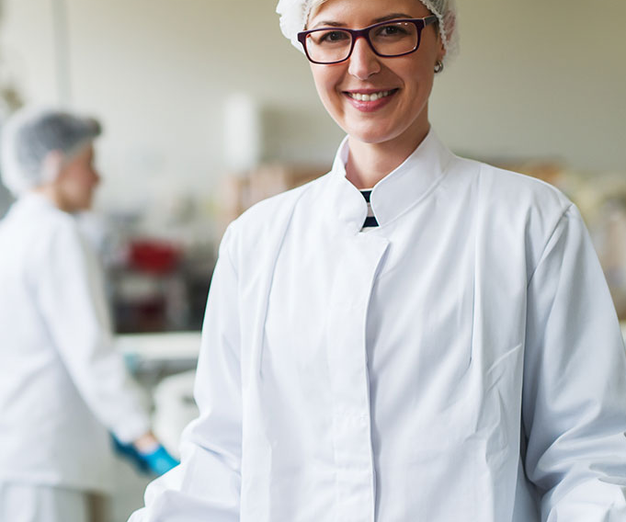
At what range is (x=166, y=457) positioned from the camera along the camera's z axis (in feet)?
7.64

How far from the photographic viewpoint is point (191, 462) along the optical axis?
1.29m

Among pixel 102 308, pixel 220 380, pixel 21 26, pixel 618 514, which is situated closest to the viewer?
pixel 618 514

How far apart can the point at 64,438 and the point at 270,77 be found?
874 centimetres

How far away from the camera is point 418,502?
3.72ft

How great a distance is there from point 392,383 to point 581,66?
1026cm

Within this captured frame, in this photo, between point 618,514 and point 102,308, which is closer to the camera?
point 618,514

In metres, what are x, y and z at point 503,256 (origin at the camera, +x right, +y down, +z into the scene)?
(0.21, 0.00, 1.17)

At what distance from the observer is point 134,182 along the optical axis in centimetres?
1058

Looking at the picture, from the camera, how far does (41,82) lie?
10409 millimetres

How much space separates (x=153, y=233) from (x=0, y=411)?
25.8 ft

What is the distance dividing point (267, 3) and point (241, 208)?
281cm

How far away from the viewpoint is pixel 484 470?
1.12 meters

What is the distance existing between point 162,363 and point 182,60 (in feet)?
24.1

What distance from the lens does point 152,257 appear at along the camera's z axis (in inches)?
370

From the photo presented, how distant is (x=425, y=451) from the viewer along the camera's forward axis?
1.14 m

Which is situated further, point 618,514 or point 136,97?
point 136,97

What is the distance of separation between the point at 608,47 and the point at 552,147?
112 cm

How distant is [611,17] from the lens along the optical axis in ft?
35.6

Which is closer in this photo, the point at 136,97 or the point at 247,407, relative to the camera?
the point at 247,407

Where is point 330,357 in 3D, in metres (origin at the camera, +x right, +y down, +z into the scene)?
(0.02, 0.11, 1.18)

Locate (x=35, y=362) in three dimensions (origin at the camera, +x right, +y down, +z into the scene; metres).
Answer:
(-0.63, 0.23, 2.41)

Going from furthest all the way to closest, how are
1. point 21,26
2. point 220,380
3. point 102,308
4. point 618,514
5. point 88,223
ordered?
point 21,26
point 88,223
point 102,308
point 220,380
point 618,514
